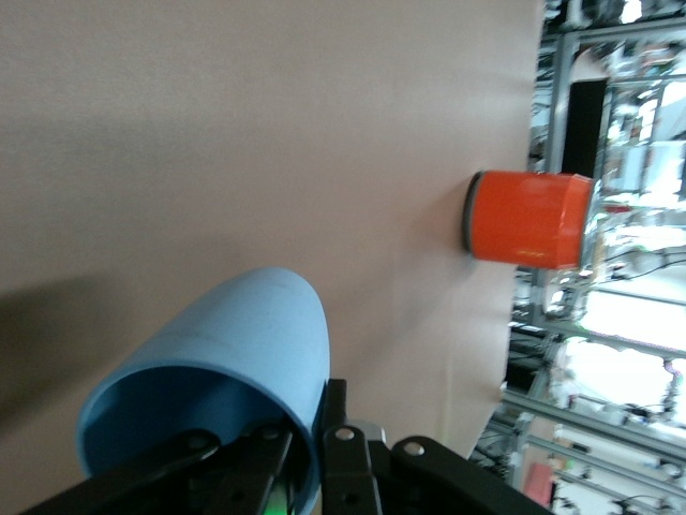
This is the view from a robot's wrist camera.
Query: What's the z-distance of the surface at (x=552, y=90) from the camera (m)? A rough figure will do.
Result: Somewhere near 1.59 metres.
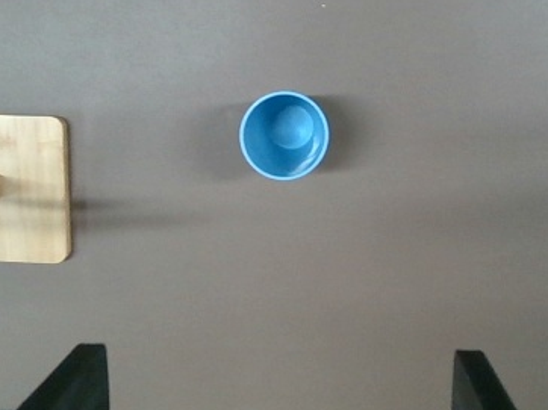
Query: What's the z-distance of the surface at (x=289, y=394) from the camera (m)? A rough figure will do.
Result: Somewhere near 0.69 metres.
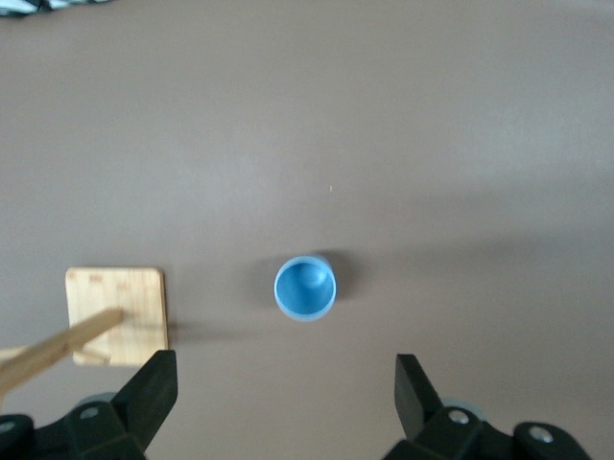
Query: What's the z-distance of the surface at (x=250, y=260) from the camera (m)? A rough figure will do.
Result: Somewhere near 0.58 metres.
